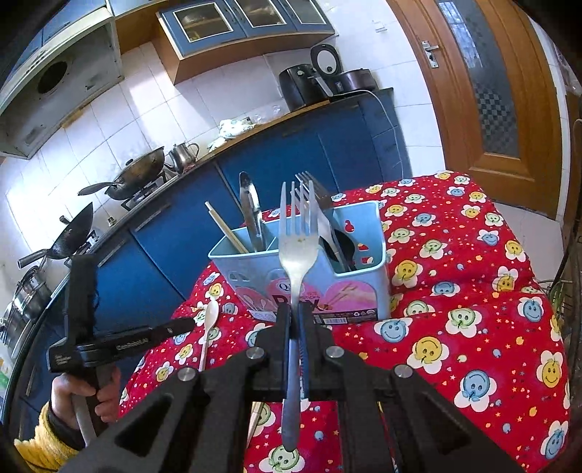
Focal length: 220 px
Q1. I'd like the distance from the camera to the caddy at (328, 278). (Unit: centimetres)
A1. Looks like 20 centimetres.

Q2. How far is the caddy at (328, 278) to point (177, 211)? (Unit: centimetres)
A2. I get 66 centimetres.

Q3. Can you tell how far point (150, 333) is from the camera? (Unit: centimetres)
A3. Around 17 centimetres.

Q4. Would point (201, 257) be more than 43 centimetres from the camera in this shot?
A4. Yes.

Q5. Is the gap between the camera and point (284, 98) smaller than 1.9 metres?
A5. Yes.

